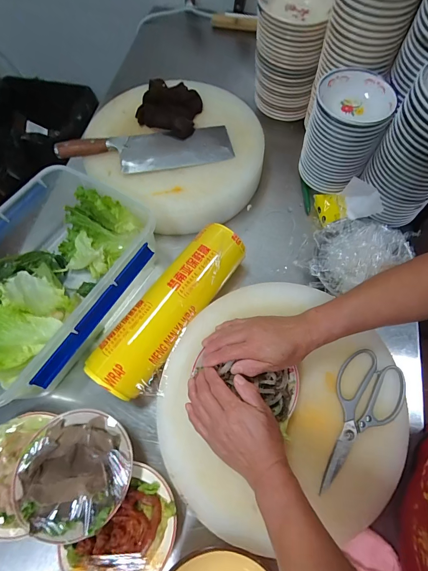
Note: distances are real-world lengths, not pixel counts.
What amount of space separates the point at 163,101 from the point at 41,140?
27.53 inches

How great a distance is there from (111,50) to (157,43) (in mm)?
209

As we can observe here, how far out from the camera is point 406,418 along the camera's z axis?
0.405 meters

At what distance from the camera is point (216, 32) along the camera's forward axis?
818mm

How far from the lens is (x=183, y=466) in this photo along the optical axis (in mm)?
425

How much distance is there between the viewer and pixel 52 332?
51.7 cm

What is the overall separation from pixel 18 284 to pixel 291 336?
1.435 ft

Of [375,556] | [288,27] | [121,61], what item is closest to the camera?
[375,556]

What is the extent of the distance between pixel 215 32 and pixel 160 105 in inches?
16.74

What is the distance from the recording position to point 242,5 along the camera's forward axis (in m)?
0.766

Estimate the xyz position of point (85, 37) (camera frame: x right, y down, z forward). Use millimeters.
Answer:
(-411, -811, 1035)

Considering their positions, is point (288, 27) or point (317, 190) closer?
point (288, 27)

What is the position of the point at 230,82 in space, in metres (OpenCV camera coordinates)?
(0.061, -0.693, 1.024)

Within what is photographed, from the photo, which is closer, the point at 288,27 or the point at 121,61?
the point at 288,27

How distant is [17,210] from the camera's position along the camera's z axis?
0.552 metres

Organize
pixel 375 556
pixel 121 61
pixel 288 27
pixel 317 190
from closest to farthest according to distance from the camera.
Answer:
pixel 375 556, pixel 288 27, pixel 317 190, pixel 121 61

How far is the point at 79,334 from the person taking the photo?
477 millimetres

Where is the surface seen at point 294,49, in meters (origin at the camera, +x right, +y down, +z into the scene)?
(0.151, -0.439, 0.541)

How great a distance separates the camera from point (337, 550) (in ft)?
0.929

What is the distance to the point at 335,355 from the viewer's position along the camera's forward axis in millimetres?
450

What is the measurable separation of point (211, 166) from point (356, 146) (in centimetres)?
27.1

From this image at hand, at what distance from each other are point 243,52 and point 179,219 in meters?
0.656

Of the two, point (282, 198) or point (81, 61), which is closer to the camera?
point (282, 198)
